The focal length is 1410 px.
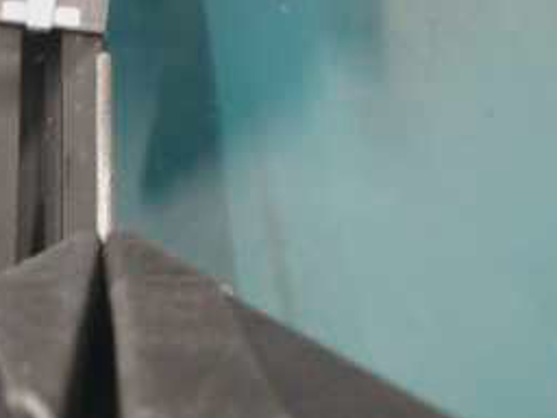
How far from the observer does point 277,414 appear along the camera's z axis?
0.088 meters

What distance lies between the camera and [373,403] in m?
0.092

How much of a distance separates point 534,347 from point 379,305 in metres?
0.027

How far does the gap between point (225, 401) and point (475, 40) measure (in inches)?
8.70

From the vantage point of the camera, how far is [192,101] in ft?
0.883

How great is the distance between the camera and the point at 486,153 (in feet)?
0.912

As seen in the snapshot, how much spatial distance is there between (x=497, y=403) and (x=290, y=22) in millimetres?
96

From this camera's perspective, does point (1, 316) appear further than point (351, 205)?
No

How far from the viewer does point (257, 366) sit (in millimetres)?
99

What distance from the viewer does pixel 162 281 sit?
5.04 inches

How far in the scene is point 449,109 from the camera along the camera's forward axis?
284 millimetres

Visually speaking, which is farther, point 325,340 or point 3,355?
point 325,340

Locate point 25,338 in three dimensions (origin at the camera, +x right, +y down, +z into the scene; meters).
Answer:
(-0.019, 0.010, 0.106)

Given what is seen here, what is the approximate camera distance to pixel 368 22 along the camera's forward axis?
29.8 centimetres

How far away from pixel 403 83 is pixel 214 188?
0.053m

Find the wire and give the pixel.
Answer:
[103,140]

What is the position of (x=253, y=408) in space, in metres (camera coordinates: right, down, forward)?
(-0.002, 0.013, 0.090)

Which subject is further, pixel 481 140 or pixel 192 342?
pixel 481 140
